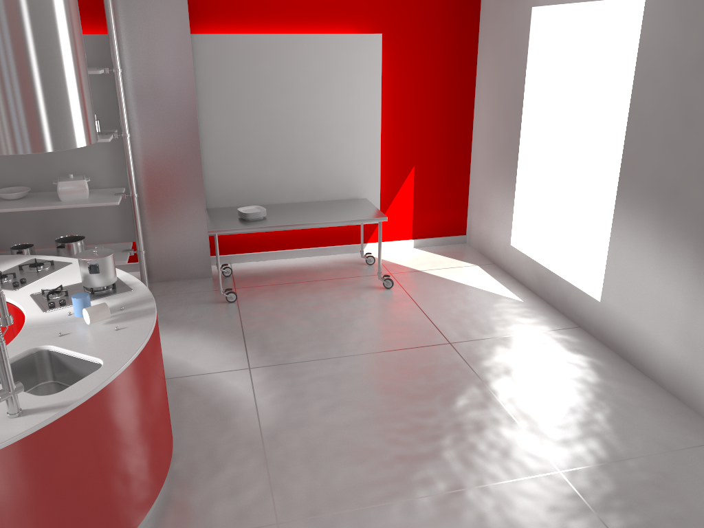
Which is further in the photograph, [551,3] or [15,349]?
[551,3]

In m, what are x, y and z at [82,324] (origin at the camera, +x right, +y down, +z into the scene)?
(-1.29, 0.29, 2.92)

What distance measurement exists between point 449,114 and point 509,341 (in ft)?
8.92

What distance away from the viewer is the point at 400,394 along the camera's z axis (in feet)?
12.9

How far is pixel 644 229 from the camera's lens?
403 cm

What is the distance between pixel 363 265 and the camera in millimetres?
6198

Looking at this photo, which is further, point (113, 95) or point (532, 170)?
point (532, 170)

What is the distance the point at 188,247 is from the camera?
573 centimetres

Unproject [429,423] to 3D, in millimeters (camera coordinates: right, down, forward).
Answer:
(463, 952, 3647)

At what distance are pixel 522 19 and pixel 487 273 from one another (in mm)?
2317

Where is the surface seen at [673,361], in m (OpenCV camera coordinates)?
(2.05, 0.62, 3.88)

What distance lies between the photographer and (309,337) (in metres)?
4.69

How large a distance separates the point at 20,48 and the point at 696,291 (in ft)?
12.6

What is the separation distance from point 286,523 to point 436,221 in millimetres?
4323

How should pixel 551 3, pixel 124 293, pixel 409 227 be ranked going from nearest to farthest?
pixel 124 293, pixel 551 3, pixel 409 227

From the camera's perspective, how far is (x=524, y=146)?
5.53 meters

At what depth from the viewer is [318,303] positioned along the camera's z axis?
530cm

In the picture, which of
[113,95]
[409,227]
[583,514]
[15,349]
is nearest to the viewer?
[15,349]

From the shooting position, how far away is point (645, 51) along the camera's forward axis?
3.88 m

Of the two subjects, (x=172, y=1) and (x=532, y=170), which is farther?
(x=532, y=170)

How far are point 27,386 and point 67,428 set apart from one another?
57 cm

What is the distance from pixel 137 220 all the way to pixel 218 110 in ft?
3.96

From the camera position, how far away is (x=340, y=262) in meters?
6.28
